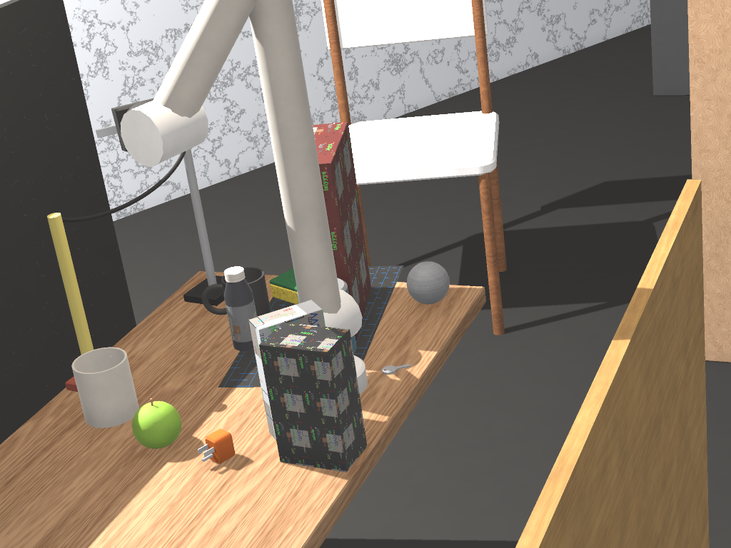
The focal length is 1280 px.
Prompt: Is the plug at pixel (218, 447) at less than 3 meters from the camera? Format: JSON
Response: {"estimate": true}

Prompt: So how far away from us is the surface at (498, 93) in this picture in m? Format: JSON
Response: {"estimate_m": 5.09}

Prompt: How far is the bottle at pixel (239, 307) from me, looking through this camera in m? Format: JSON
Response: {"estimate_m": 1.92}

Prompt: distance from camera to the ball at pixel (427, 282) in m? Format: JSON
Response: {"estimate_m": 1.98}

Prompt: what is the distance from camera to the surface at (75, 264) minus the distance to the mug at pixel (106, 387)
[m] Format: JSON
Response: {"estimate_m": 0.44}

